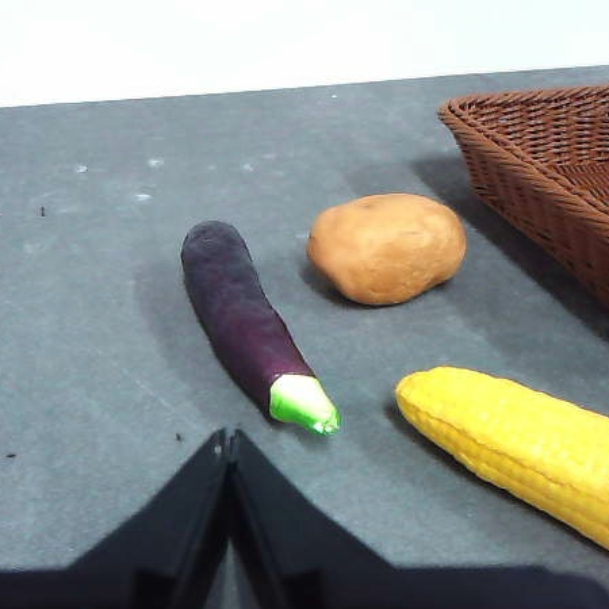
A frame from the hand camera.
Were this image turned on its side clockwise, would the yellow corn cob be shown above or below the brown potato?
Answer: Below
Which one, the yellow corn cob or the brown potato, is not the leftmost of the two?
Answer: The yellow corn cob
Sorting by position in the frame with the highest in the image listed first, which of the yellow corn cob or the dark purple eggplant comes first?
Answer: The dark purple eggplant
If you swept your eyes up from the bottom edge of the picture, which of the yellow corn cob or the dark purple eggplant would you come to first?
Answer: The yellow corn cob
